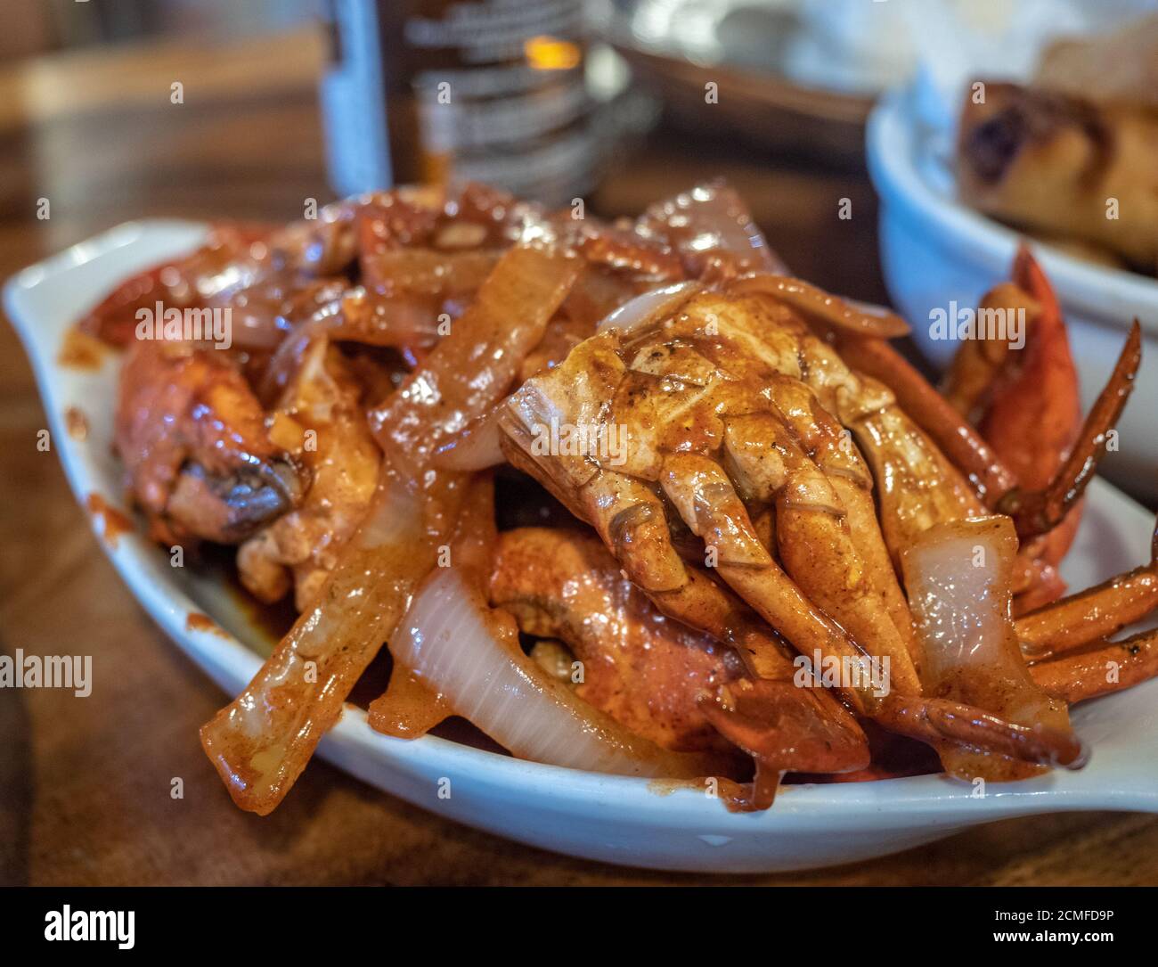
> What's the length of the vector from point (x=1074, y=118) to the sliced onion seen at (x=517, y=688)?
19.7 centimetres
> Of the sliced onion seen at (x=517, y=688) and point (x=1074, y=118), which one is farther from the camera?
point (x=1074, y=118)
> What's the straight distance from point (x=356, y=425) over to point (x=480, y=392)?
3.0 centimetres
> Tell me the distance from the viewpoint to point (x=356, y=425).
29.2 centimetres
